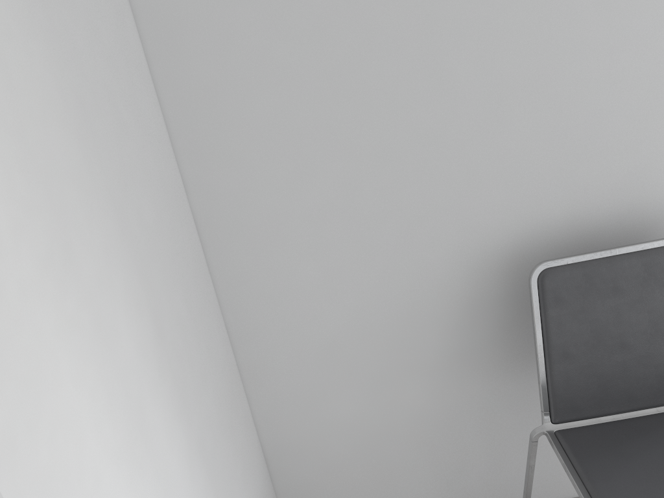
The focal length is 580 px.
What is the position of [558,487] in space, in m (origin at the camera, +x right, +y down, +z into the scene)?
(0.63, 0.67, 1.61)

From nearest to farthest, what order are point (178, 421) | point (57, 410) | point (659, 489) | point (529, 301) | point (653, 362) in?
point (57, 410), point (178, 421), point (659, 489), point (653, 362), point (529, 301)

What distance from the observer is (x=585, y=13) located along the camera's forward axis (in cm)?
115

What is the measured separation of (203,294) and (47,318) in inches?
24.6

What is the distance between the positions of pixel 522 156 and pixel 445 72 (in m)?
0.25

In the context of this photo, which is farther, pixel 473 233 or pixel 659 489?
pixel 473 233

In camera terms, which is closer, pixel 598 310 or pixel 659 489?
pixel 659 489

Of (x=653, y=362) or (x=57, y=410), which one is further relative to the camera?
(x=653, y=362)

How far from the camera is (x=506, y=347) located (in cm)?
143

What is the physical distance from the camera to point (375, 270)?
1345 millimetres

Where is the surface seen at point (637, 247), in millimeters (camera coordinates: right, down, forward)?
(651, 1, 1227)

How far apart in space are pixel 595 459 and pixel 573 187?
575 millimetres

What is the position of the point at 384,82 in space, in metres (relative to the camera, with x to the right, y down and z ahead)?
(0.11, -0.34, 1.19)

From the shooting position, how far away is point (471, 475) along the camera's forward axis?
1.58 metres

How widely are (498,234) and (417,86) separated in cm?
39

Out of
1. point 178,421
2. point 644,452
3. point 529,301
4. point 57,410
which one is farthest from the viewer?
point 529,301

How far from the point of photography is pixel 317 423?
4.91 ft

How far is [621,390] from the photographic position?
4.14 ft

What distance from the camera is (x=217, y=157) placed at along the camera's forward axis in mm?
1235

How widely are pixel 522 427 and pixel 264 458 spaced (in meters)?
0.69

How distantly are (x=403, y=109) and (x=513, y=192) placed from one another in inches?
12.4

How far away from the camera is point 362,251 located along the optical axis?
1326 millimetres

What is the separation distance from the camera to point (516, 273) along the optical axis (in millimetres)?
1360
